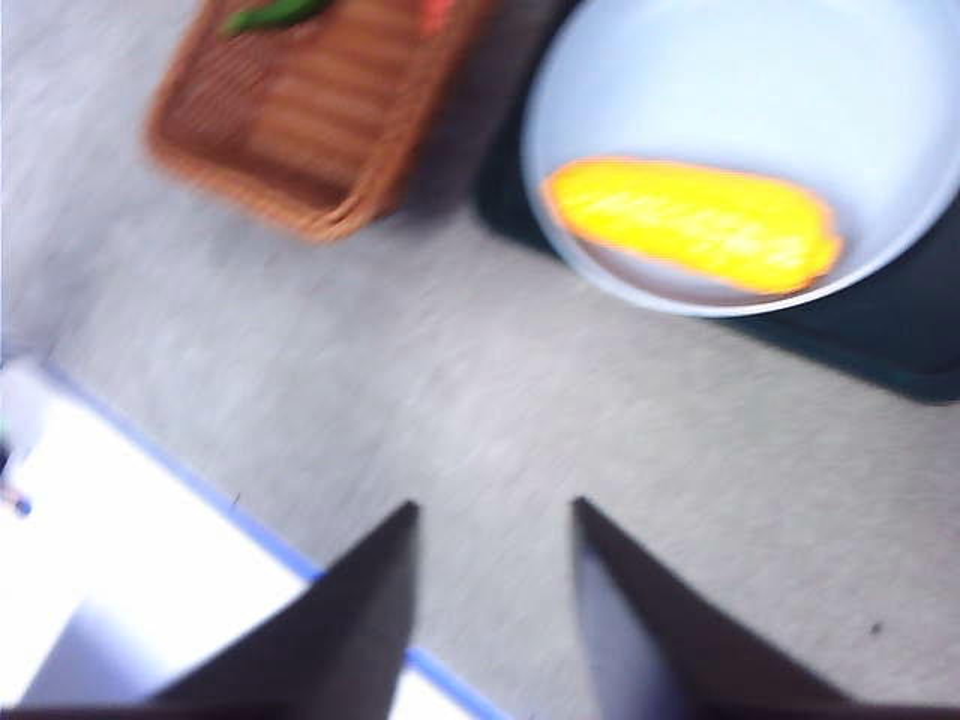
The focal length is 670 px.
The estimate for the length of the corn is 5.5 inches.
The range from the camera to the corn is 11.9 inches.
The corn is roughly 1.8 inches across.
